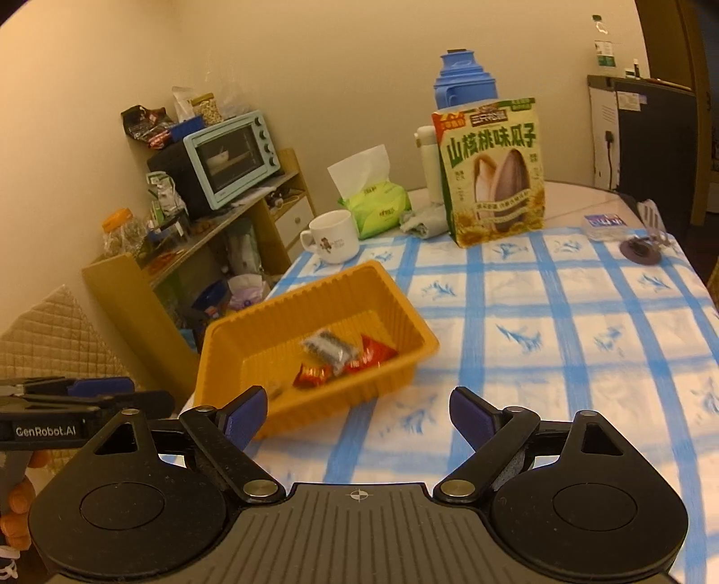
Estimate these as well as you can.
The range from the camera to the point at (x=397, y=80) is 101.6 centimeters.
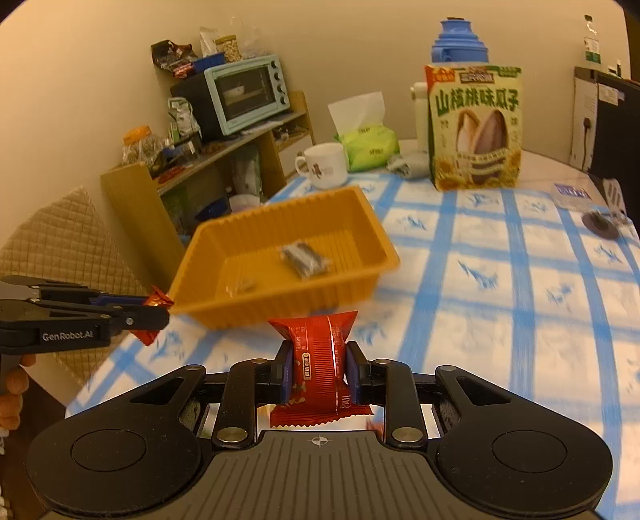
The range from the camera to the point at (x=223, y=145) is 102.1 centimeters.
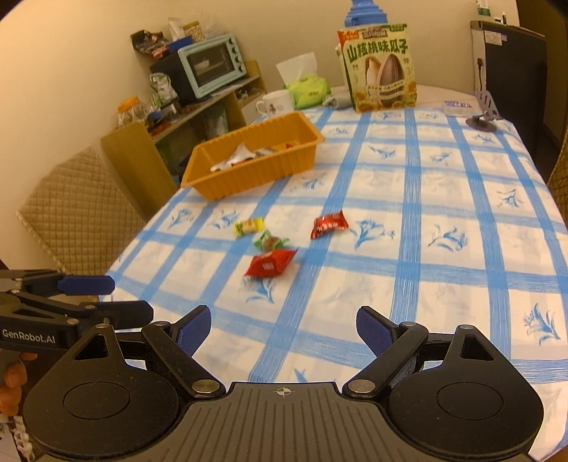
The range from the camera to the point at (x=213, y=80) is 118.6 centimeters.
